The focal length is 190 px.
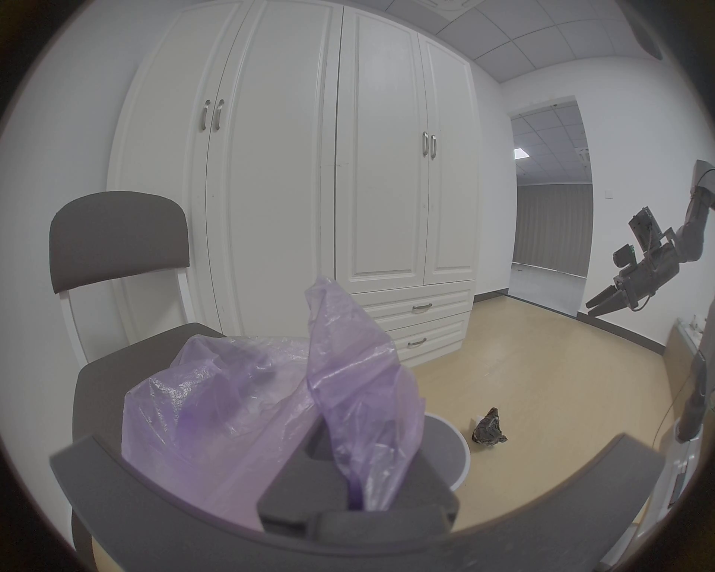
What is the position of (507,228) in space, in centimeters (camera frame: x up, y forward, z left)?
(70.1, 188.9, -179.6)

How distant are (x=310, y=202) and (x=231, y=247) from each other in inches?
10.87

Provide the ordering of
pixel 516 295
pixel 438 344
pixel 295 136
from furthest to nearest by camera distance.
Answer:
1. pixel 516 295
2. pixel 438 344
3. pixel 295 136

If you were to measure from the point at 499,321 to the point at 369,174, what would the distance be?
1605 mm

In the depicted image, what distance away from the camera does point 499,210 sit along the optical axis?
5.790 ft

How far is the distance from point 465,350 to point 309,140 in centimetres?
130.9

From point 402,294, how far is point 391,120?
0.695 meters

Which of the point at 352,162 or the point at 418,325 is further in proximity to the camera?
the point at 418,325

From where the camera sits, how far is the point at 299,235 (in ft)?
1.908

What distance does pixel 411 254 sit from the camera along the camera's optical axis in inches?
29.89

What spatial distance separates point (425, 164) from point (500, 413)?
41.97 inches

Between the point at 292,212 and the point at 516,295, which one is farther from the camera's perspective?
the point at 516,295

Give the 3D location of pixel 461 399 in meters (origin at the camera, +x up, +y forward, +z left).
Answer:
(-0.488, 0.700, -0.453)

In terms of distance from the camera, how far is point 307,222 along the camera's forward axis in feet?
1.902

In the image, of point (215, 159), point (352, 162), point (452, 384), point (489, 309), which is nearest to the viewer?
point (215, 159)

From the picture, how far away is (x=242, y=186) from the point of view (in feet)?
1.566

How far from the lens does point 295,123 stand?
47.7 cm

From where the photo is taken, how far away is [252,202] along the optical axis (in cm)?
50.2

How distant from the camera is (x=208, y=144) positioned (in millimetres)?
399

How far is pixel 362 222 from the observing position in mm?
648

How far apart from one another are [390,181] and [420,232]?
237 mm

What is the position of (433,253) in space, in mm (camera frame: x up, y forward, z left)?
(146, 804, -337)
